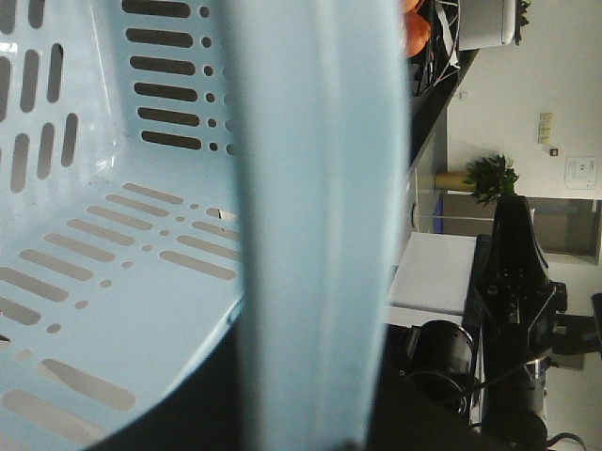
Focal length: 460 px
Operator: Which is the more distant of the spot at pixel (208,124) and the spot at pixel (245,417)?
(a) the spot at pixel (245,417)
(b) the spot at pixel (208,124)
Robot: (b) the spot at pixel (208,124)
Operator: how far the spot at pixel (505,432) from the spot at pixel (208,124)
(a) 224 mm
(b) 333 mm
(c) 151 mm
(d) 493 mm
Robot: (b) 333 mm
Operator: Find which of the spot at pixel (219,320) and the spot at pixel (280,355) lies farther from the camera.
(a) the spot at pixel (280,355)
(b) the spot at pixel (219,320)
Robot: (b) the spot at pixel (219,320)
